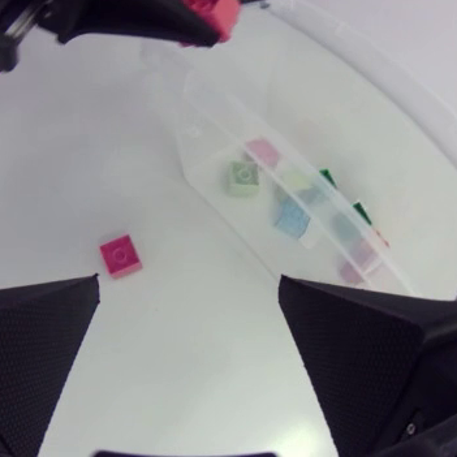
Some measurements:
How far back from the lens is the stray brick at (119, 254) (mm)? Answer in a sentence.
Seen from the camera, the stray brick at (119, 254) lies at a depth of 276mm.
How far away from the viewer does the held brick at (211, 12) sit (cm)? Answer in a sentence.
Relative to the camera, the held brick at (211, 12) sits at a depth of 12.6cm.
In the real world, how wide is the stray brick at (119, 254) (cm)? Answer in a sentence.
The stray brick at (119, 254) measures 3.3cm across.
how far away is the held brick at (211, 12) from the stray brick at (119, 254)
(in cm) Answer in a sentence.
In the real scene, the stray brick at (119, 254) and the held brick at (211, 12) are separated by 22.2cm, point to point.
